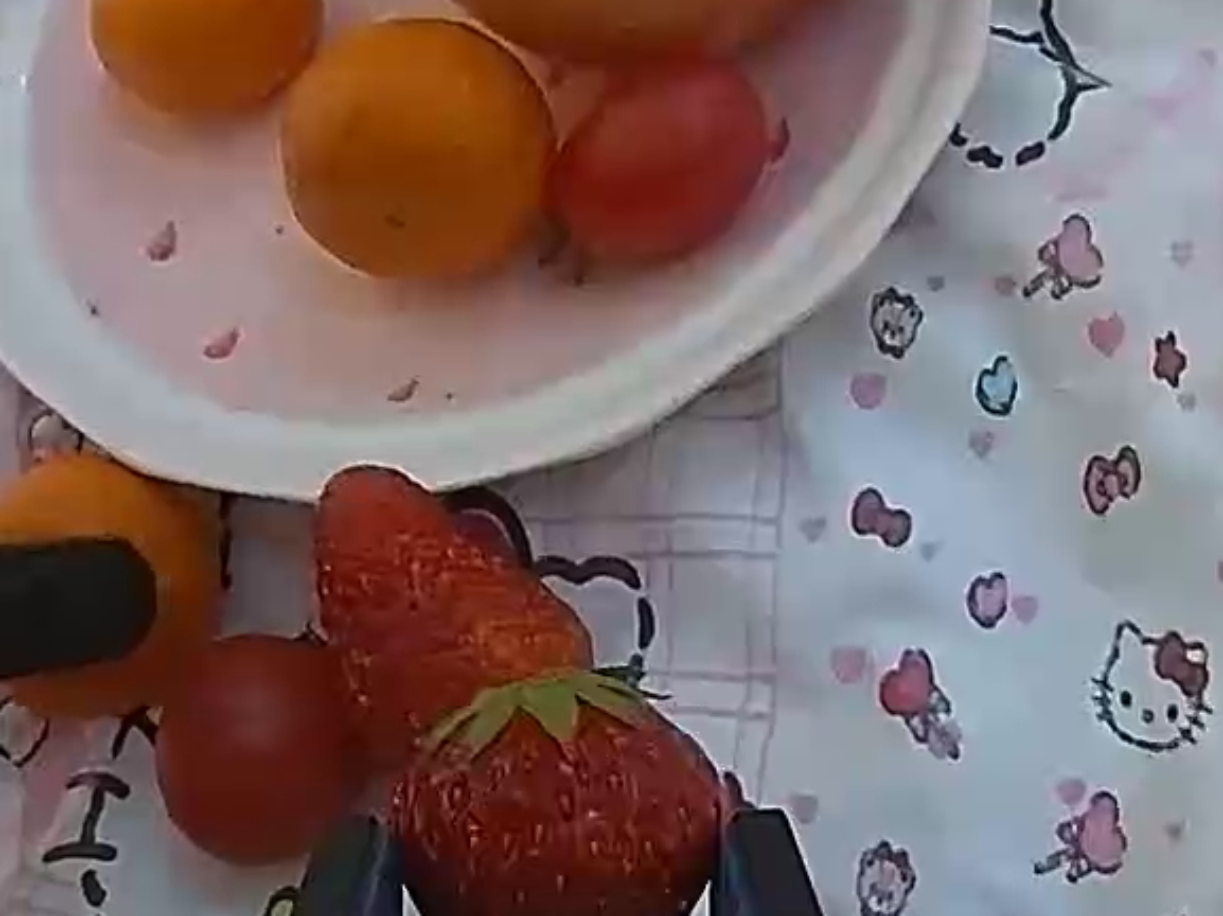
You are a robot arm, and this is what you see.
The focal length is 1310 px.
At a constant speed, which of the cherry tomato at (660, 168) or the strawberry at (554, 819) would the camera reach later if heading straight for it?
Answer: The cherry tomato.
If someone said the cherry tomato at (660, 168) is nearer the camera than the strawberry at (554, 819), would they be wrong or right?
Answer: Wrong.
